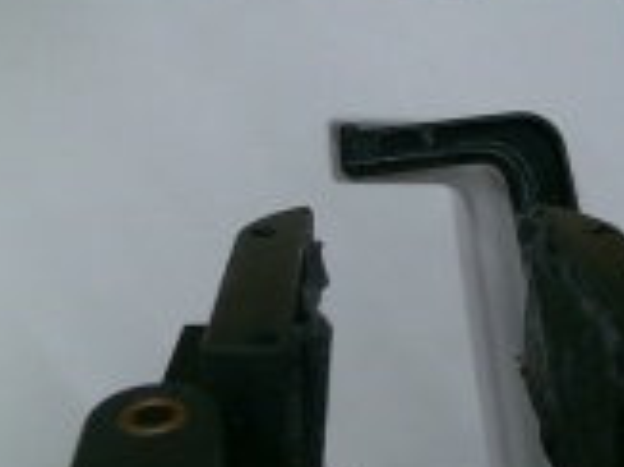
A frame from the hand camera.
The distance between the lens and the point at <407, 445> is 17.2 cm.
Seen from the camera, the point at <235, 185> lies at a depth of 18.5 cm.
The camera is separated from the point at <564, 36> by 21.8 cm.
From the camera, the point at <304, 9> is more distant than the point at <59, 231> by 3.0 cm.
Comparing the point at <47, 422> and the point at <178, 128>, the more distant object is the point at <178, 128>.
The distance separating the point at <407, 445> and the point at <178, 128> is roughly 8.5 cm.
